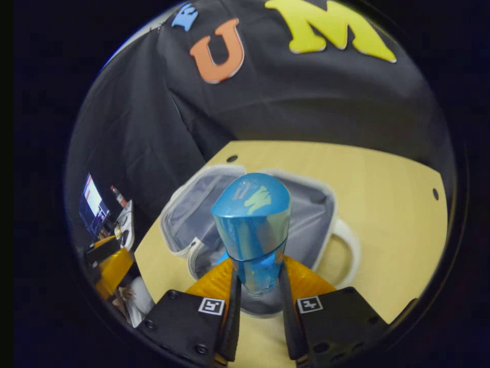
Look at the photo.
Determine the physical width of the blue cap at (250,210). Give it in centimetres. approx. 3.9cm
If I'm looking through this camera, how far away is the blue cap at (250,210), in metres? approx. 0.072m
